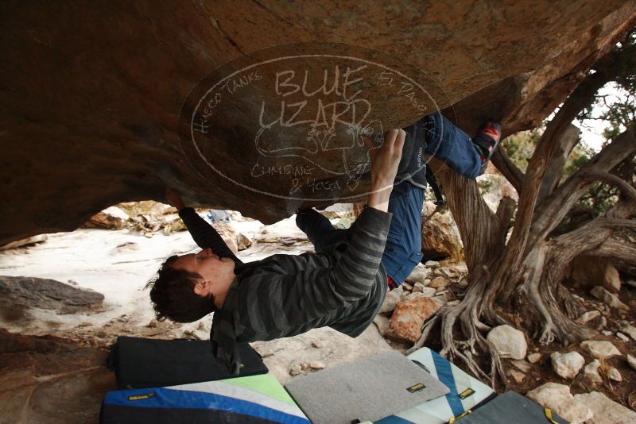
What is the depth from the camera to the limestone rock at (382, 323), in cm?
485.9
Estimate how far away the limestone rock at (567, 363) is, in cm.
392.0
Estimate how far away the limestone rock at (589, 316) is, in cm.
462.5
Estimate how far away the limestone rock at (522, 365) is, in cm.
412.1
